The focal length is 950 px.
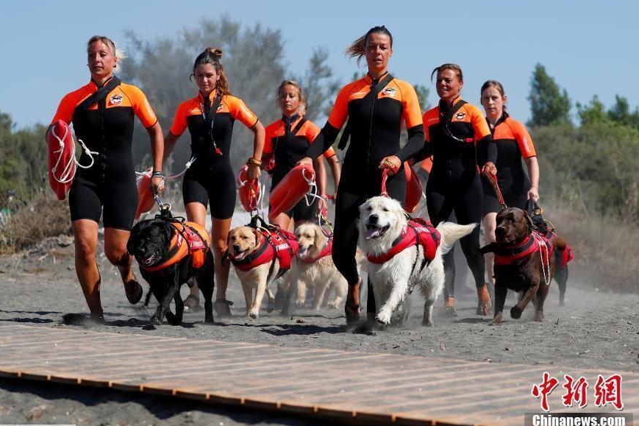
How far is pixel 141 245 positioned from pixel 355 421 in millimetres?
3761

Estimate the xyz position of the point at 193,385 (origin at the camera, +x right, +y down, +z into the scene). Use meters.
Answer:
(-0.64, 0.88, 4.82)

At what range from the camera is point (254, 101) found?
35.7 metres

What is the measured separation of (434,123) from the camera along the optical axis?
30.1ft

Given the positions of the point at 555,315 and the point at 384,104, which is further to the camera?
the point at 555,315

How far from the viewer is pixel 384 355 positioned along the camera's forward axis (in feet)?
19.3

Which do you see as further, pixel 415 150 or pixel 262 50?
pixel 262 50

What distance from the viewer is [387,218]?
7205 millimetres

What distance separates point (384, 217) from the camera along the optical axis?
23.5 ft

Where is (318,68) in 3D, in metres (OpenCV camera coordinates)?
(-0.06, -5.59, 36.45)

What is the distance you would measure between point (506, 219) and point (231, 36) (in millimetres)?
29575

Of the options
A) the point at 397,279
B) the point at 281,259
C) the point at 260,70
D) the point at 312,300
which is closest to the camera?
the point at 397,279

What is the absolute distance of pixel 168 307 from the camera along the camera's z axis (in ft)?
25.9

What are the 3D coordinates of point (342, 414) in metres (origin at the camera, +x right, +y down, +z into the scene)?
(0.10, 0.89, 4.19)

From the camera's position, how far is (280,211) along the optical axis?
29.0ft

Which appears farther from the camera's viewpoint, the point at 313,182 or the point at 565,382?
the point at 313,182

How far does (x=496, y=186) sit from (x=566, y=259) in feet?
6.32

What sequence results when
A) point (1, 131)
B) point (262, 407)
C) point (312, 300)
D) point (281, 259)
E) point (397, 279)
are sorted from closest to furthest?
1. point (262, 407)
2. point (397, 279)
3. point (281, 259)
4. point (312, 300)
5. point (1, 131)

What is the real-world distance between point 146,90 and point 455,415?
1264 inches

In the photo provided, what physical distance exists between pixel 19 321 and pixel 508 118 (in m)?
5.33

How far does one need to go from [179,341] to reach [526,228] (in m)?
3.37

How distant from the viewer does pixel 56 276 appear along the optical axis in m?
14.3

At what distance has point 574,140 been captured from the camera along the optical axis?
121 ft
